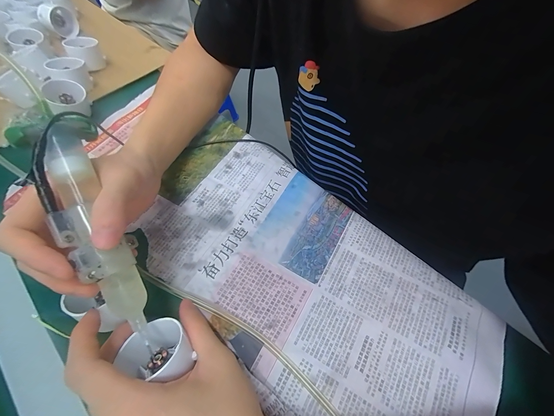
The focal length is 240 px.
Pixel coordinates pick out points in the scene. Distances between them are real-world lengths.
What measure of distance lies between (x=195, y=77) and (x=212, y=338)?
309 mm

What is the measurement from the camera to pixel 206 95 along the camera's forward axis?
0.329 metres

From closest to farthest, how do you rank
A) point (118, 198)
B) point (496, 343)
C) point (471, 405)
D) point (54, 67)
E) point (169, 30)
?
point (118, 198) < point (471, 405) < point (496, 343) < point (54, 67) < point (169, 30)

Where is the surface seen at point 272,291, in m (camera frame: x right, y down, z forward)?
(-0.004, 0.083, 0.242)

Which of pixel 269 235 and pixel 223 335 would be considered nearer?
pixel 223 335

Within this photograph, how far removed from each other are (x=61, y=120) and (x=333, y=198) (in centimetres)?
25.9

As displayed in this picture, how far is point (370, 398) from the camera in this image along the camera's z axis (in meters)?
0.198

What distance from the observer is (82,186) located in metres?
0.183

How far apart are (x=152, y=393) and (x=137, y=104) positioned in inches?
15.61

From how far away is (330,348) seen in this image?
21.7 cm

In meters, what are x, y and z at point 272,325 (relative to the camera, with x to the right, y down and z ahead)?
(-0.004, 0.109, 0.227)

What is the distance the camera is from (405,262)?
0.828ft

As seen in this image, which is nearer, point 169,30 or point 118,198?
point 118,198

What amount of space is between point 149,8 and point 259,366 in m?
1.075

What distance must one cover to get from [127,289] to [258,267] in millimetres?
117

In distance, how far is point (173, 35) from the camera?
2.943ft

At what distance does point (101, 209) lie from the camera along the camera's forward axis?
0.545 feet

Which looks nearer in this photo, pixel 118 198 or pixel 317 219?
pixel 118 198

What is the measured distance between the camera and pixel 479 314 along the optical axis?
8.92 inches

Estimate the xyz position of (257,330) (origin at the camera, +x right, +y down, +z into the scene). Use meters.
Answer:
(-0.018, 0.113, 0.225)

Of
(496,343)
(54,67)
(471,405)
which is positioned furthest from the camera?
(54,67)

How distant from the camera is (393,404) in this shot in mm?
196

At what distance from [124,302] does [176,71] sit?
287mm
